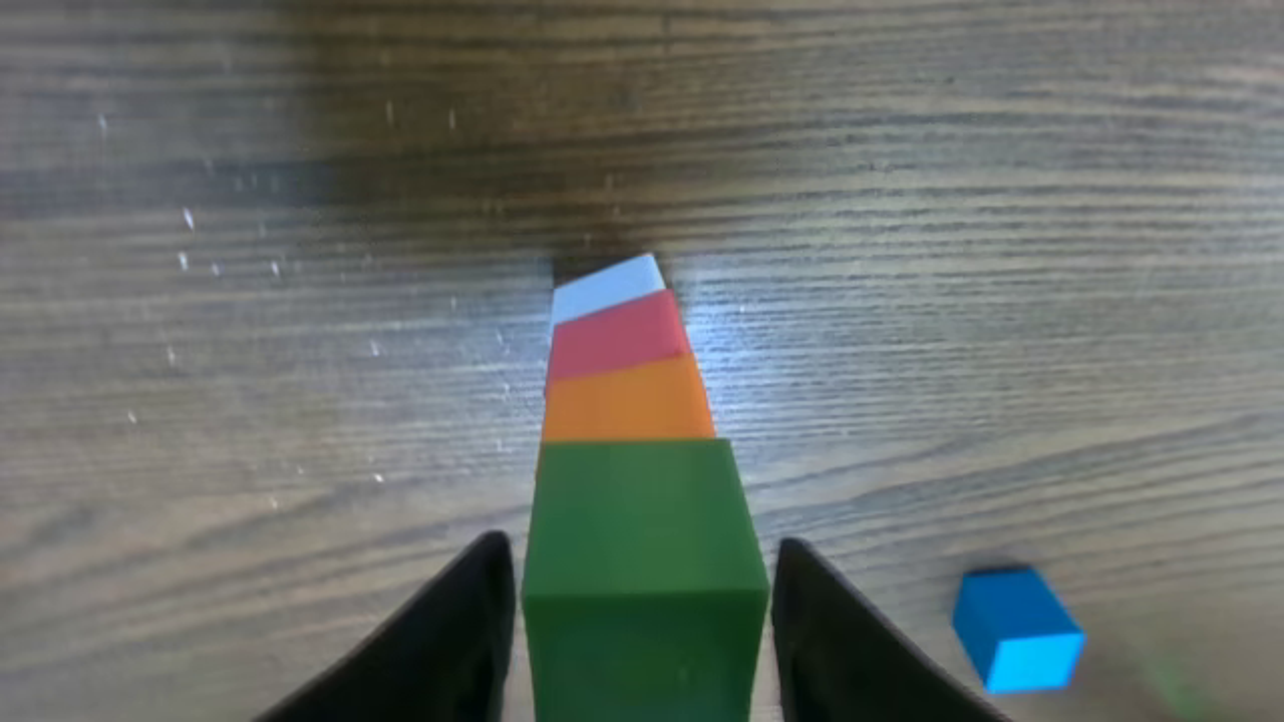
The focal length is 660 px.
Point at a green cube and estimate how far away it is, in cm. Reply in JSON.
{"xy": [643, 520], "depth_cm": 7.8}
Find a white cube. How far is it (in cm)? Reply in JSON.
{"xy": [606, 285], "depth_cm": 14.8}
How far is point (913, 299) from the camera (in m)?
0.17
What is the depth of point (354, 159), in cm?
14.4
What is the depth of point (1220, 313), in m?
0.17
